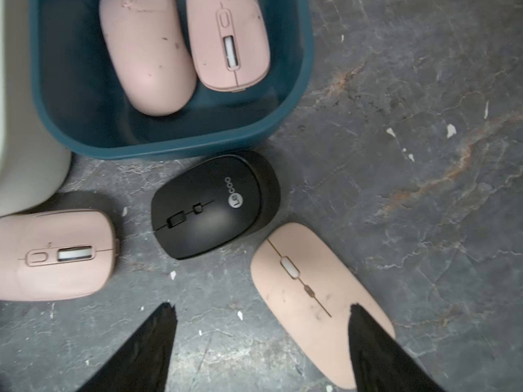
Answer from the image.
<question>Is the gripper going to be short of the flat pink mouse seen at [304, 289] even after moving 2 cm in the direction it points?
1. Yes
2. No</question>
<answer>1.</answer>
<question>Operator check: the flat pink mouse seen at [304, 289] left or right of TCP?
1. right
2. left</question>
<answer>1.</answer>
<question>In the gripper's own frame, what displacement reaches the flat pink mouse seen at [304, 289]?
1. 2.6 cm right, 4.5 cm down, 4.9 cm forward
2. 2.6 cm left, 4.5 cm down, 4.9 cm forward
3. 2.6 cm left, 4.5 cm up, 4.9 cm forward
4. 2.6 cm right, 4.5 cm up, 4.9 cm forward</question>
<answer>1.</answer>
